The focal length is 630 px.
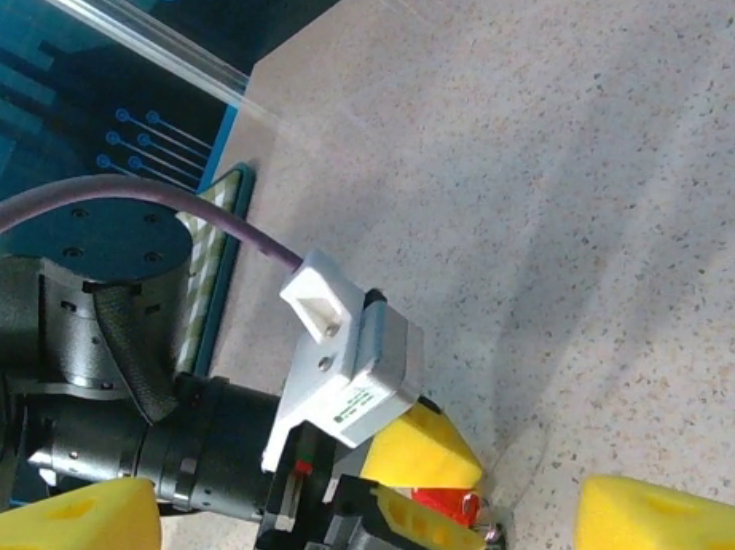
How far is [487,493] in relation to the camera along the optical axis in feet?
1.020

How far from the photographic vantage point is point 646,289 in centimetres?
28.5

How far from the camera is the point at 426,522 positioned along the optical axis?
26.1cm

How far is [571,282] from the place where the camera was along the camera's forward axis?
0.320m

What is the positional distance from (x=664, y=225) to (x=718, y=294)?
45 millimetres

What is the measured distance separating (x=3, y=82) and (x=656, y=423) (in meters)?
0.838

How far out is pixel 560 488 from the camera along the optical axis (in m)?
0.281

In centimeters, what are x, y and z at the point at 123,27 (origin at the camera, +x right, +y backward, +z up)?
(-33.6, -85.0, 34.1)

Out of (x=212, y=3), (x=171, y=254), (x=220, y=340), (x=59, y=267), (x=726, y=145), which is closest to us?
(x=59, y=267)

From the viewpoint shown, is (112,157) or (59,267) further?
(112,157)

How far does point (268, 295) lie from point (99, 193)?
1.275 ft

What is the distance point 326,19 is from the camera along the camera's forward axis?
74.4cm

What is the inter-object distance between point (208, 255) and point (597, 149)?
1.636 ft

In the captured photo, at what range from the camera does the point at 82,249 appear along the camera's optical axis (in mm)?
217

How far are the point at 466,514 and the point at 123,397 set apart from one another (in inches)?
6.75

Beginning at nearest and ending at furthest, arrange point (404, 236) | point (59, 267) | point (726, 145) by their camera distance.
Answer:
point (59, 267), point (726, 145), point (404, 236)

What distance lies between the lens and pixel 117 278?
8.30 inches

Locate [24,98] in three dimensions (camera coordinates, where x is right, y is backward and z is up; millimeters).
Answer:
(-443, -793, 229)

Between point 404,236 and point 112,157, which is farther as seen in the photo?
point 112,157

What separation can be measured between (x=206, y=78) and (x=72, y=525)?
3.052 ft

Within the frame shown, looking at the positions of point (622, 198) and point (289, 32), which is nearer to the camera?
point (622, 198)

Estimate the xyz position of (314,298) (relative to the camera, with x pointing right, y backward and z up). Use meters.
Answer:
(-0.021, -0.245, -0.009)

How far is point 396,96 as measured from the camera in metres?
0.538
